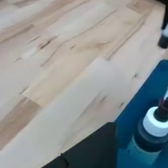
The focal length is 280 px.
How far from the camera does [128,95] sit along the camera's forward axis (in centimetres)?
41.9

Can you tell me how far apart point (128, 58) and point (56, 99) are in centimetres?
16.9

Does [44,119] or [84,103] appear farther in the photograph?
[84,103]

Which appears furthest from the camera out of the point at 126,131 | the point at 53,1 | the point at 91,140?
the point at 53,1

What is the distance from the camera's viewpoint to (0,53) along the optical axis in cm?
43.9

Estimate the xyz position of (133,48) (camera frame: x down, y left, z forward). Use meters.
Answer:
(-0.067, -0.095, 0.518)

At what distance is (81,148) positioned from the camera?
0.270ft

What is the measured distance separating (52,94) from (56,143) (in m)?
0.081

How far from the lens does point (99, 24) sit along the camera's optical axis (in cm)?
55.9

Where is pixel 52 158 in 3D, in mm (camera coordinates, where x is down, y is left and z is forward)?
(84, 34, 322)

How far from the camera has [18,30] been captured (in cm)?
48.9

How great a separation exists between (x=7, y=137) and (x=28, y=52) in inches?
6.40

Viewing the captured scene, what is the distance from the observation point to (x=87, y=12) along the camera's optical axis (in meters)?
0.585

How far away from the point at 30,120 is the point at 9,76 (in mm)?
84

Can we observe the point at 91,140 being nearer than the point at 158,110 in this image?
Yes

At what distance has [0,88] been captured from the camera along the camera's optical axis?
0.387 metres

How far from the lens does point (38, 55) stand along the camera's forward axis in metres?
0.451
